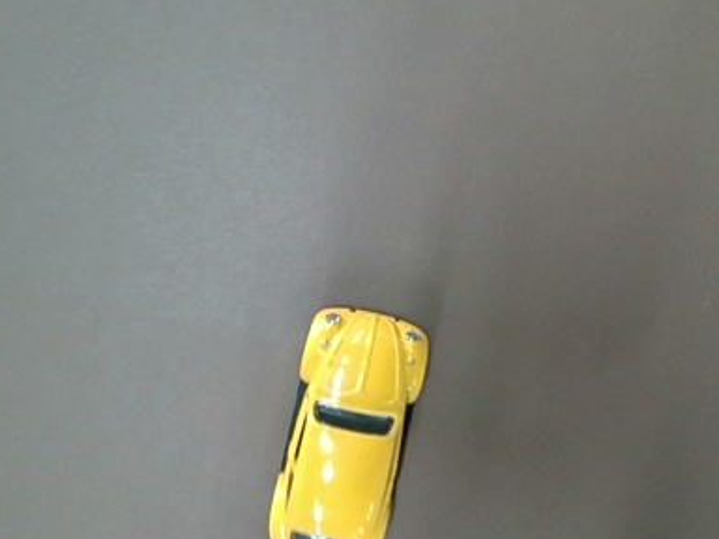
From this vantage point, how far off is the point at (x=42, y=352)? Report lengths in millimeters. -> Its depth is about 291 millimeters.
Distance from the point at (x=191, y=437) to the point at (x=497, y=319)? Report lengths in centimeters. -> Roughly 13.0 centimeters.
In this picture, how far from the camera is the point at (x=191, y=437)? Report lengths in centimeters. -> About 29.3 centimeters from the camera.
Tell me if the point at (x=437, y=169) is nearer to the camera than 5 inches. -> No.
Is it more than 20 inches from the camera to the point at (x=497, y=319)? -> No.
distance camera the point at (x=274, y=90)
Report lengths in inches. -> It's about 11.1 inches away.
